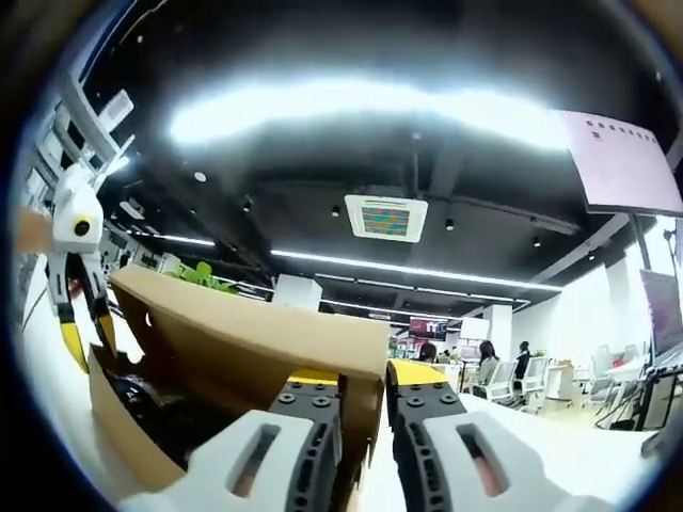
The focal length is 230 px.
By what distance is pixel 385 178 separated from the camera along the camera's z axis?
7.866ft

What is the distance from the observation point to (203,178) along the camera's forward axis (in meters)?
2.566

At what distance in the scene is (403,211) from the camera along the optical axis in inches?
99.77

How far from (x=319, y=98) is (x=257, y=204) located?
6.407 ft

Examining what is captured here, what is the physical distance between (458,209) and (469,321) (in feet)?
6.003

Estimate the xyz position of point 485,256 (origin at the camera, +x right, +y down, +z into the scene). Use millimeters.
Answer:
(2174, -59, 3445)

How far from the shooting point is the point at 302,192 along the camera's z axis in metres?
2.738

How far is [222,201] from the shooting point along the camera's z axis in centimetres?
303.4

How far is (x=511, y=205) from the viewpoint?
233.6 centimetres

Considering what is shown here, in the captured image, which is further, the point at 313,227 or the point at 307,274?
the point at 307,274

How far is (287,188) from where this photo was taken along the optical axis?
8.831 ft

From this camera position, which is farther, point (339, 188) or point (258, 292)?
point (258, 292)

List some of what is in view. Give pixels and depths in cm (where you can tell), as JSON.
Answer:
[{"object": "lid", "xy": [257, 331], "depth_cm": 10.6}, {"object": "open box", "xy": [128, 448]}]

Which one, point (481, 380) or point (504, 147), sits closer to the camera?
point (504, 147)

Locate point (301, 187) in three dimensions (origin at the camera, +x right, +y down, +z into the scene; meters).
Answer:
(-0.722, -0.912, 2.641)

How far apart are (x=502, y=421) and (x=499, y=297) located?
5.608m

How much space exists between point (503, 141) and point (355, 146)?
4.950 feet

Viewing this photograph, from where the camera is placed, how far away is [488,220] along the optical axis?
2670mm
